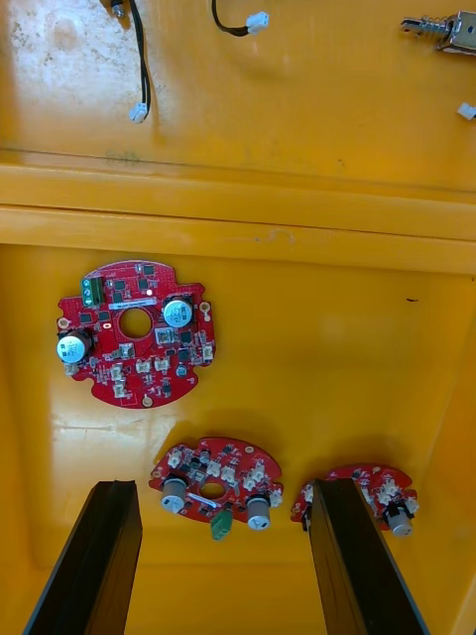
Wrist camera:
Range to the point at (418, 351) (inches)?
That's 10.3 in.
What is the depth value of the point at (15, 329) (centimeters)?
Roughly 23.8 cm.
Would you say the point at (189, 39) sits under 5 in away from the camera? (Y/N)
N
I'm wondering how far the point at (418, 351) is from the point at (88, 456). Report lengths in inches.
About 9.5 in apart.
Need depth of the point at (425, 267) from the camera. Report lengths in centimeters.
17.2 cm, roughly.
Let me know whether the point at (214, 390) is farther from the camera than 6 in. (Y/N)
Y
